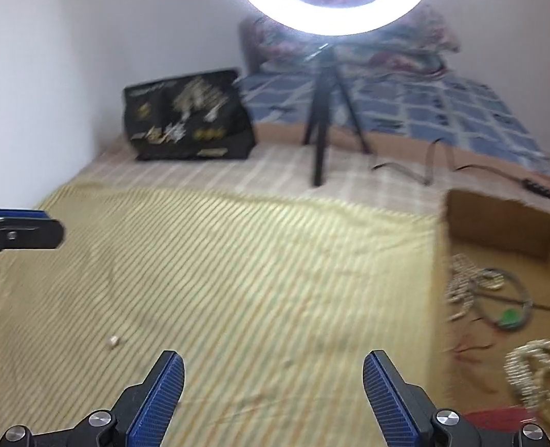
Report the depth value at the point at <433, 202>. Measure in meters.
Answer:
The point at <433, 202> sits about 0.386 m away.
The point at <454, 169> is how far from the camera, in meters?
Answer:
Roughly 0.454 m from the viewpoint.
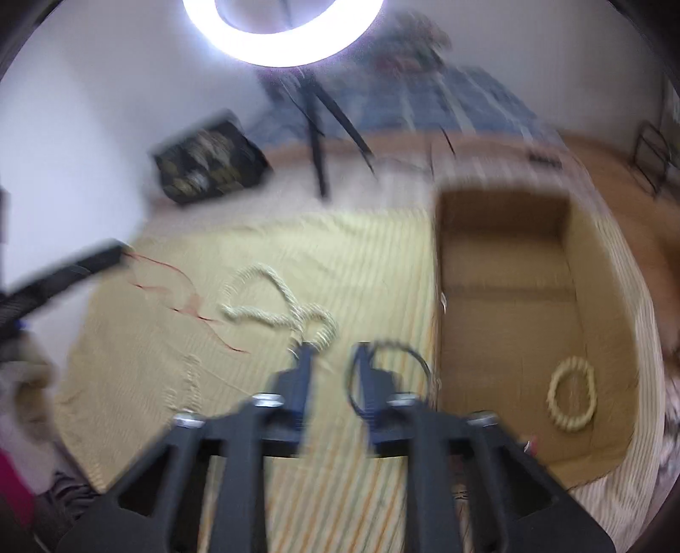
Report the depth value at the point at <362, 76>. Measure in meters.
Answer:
The point at <362, 76> sits about 0.788 m away.
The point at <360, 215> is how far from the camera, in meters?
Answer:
Roughly 0.314 m from the viewpoint.
